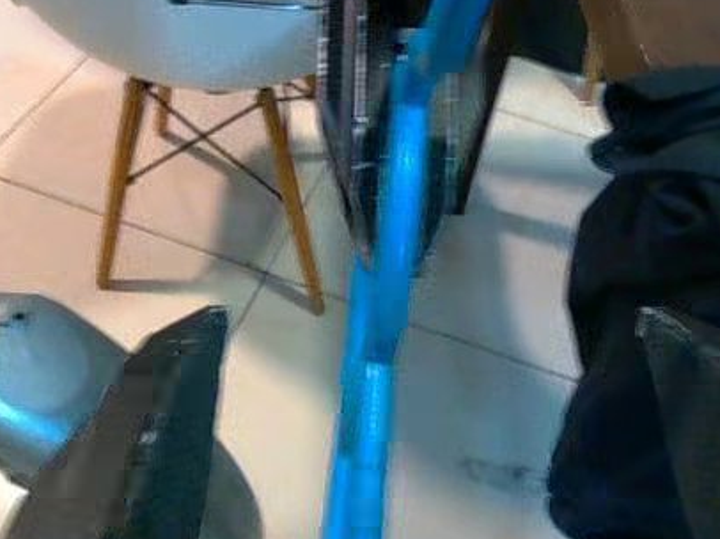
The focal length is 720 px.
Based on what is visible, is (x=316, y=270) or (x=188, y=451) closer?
(x=188, y=451)

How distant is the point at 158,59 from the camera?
30.71 inches

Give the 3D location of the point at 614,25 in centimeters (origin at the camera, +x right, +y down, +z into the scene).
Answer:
(18.0, -17.3, 49.6)

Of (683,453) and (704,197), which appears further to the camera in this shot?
(704,197)

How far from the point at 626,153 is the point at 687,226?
6.3 cm

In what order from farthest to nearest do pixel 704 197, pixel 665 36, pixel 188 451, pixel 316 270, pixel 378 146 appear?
pixel 316 270, pixel 665 36, pixel 704 197, pixel 378 146, pixel 188 451

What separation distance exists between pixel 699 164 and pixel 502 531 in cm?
72.9

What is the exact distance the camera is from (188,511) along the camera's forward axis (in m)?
0.089

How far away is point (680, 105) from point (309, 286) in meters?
0.759

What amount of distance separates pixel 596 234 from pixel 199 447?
1.051 feet

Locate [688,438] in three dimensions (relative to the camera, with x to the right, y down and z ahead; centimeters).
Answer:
(4.4, 2.3, 9.7)

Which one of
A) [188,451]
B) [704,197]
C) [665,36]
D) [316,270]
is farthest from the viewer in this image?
[316,270]

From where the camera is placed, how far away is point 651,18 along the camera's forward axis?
18.94 inches

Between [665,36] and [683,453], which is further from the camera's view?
[665,36]

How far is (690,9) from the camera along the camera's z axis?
490 millimetres

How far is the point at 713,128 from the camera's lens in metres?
0.346

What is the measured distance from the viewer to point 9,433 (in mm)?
365

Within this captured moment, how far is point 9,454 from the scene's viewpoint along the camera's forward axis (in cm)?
37.4

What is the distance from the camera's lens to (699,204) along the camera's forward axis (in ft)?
1.039

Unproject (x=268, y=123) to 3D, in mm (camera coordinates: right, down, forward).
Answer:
(-117, -189, 922)

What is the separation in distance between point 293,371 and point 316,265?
0.156 metres

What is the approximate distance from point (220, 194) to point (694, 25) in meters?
0.877

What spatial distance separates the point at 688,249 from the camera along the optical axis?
1.018 ft
